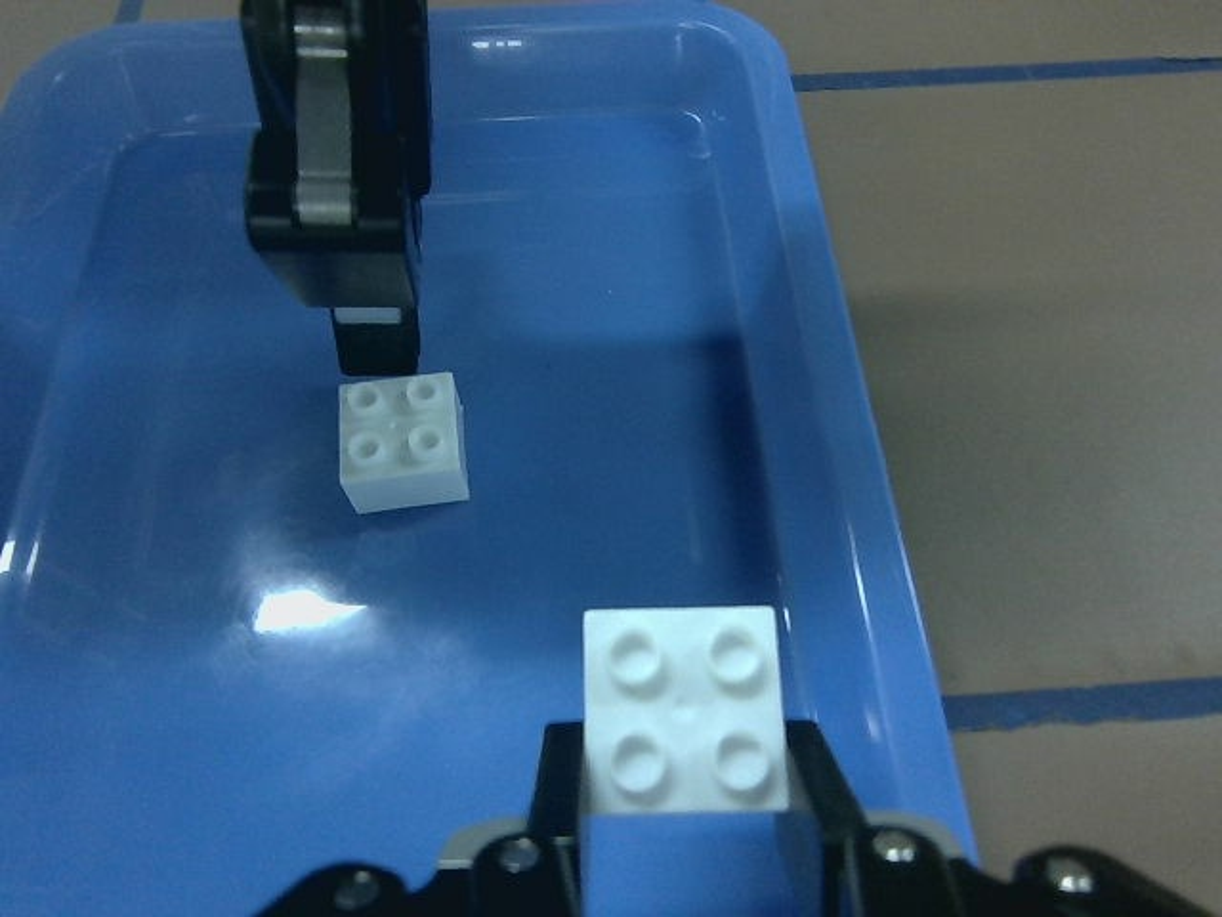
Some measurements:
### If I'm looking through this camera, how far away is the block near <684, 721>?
~14.1 centimetres

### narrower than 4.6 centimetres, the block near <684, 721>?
yes

